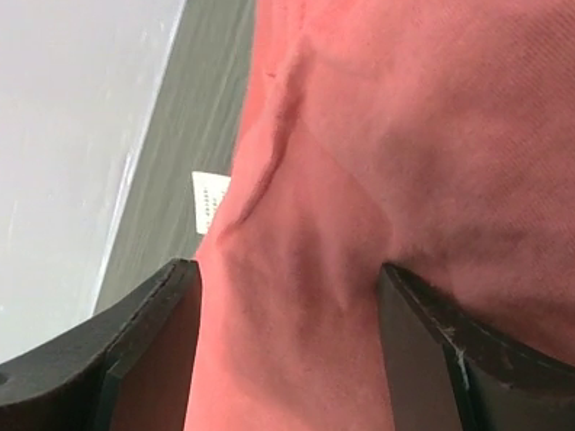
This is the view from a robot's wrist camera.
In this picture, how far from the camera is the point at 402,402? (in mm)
121 mm.
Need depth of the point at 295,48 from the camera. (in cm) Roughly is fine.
14 cm.
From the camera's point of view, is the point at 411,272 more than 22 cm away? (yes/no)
No.
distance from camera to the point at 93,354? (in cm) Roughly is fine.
9 cm.
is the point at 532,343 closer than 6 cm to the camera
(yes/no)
No.
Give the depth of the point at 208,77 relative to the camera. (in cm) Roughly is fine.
21 cm.
